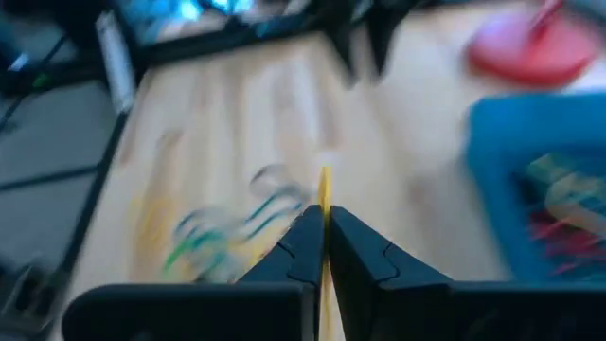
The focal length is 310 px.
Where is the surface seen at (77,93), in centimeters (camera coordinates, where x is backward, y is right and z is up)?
(-56.4, -41.2, 14.0)

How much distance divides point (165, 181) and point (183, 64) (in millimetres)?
278

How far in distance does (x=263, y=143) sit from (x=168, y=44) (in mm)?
332

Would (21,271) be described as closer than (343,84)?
Yes

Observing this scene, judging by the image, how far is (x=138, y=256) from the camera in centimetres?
32.9

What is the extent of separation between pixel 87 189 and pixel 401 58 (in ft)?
1.60

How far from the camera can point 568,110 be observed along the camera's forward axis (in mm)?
310

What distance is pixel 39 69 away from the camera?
57.4cm

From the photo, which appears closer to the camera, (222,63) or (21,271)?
(21,271)

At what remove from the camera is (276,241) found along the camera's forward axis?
31.7 cm

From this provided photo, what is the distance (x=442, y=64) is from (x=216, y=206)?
37.9 cm

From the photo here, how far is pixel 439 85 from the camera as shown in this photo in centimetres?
43.0

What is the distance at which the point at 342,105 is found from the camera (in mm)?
432

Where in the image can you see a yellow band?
[323, 193]

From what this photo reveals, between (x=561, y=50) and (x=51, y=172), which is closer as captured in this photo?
(x=561, y=50)

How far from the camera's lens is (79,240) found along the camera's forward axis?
35.1 centimetres

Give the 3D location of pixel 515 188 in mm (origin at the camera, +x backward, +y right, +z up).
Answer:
(-306, 214, -20)

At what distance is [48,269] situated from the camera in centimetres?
29.9
